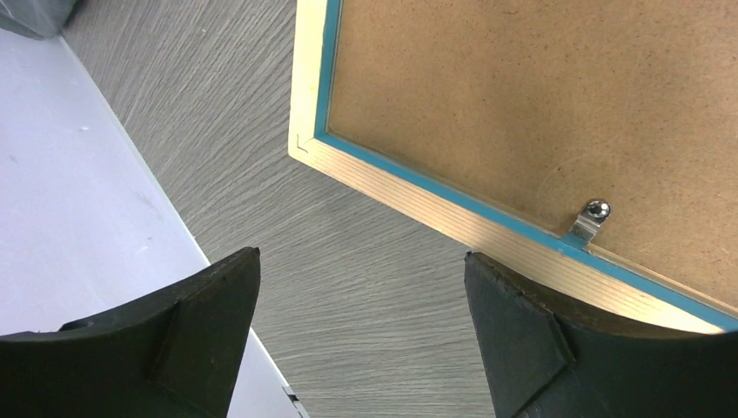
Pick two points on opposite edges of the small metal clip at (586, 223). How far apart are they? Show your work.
True size ≈ 2.0 cm
Endpoints: (571, 246), (604, 200)
Size in pixels = √((604 − 571)² + (246 − 200)²) = 57 px
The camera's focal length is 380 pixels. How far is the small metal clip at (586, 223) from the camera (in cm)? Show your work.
Distance = focal length × true size ÷ size in pixels = 380 × 2.0 ÷ 57 = 13.3 cm
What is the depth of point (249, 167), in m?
0.231
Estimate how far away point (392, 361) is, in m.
0.233
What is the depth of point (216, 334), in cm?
10.5
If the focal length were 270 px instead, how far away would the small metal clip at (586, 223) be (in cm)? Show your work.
Distance = focal length × true size ÷ size in pixels = 270 × 2.0 ÷ 57 = 9.5 cm
